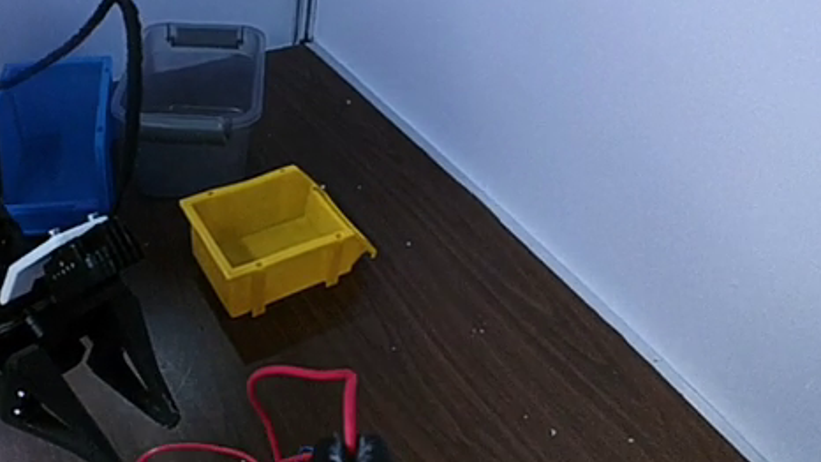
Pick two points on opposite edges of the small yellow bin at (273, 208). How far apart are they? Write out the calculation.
Real size ≈ 12.9 cm
Opposite edges: (255, 179), (300, 290)
Apparent size = √((300 − 255)² + (290 − 179)²) = 120 px
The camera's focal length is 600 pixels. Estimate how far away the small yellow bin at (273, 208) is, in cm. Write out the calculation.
Distance from the camera = focal length × real size ÷ apparent size = 600 × 12.9 ÷ 120 = 64.5 cm
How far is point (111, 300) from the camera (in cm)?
30.9
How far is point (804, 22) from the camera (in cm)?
40.0
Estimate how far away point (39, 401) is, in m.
0.26
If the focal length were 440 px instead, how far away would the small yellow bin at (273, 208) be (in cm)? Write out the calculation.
Distance from the camera = focal length × real size ÷ apparent size = 440 × 12.9 ÷ 120 = 47.3 cm
